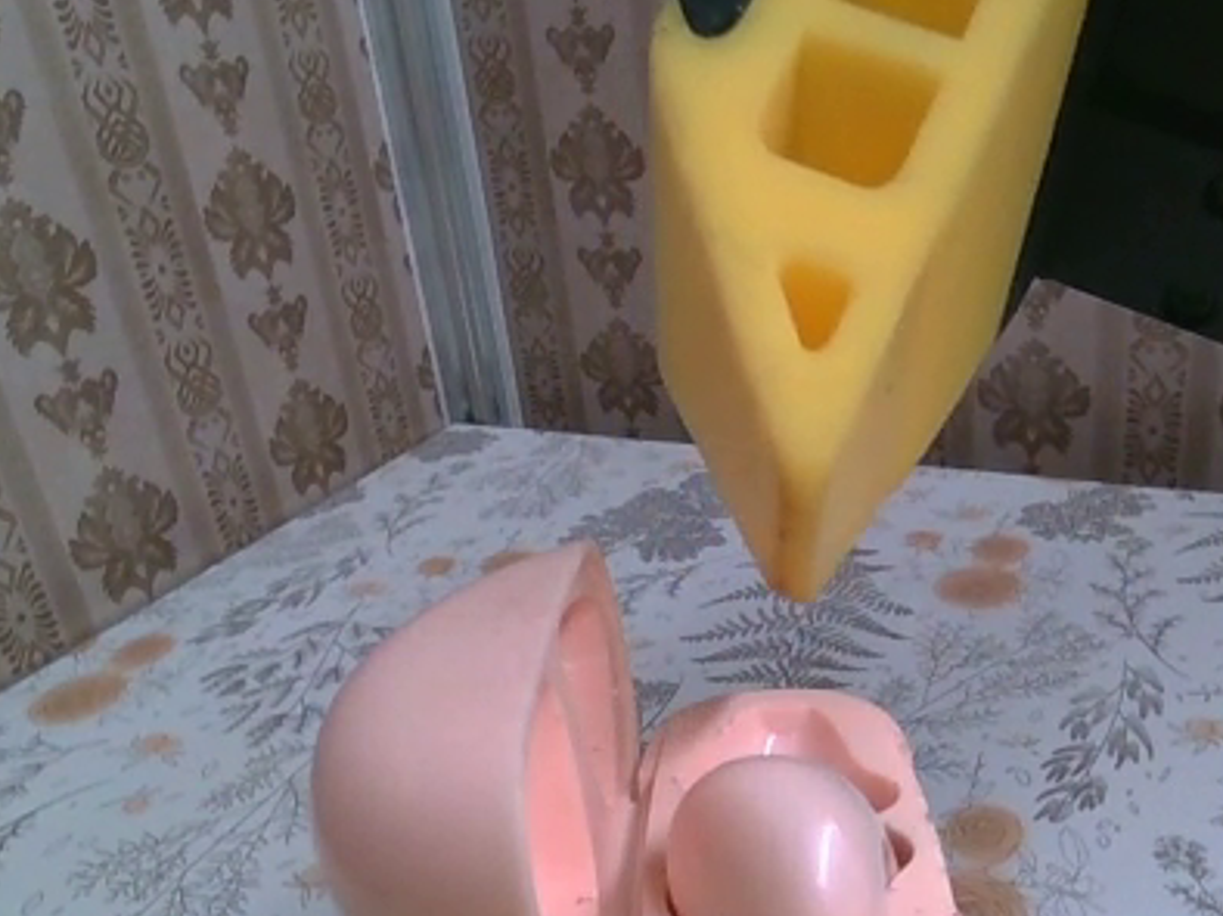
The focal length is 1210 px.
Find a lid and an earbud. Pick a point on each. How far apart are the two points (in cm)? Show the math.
Lid: pixel (473, 771), depth ≈ 6.1 cm
Earbud: pixel (777, 855), depth ≈ 6.6 cm
Offset across the image ≈ 1.6 cm
Depth offset = 6.6 - 6.1 = 0.5 cm
Total distance = √(offset across the image² + depth offset²) = √(1.6² + 0.5²) = 1.7 cm
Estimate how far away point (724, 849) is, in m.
0.067
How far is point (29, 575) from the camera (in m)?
0.594
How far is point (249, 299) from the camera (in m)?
0.700
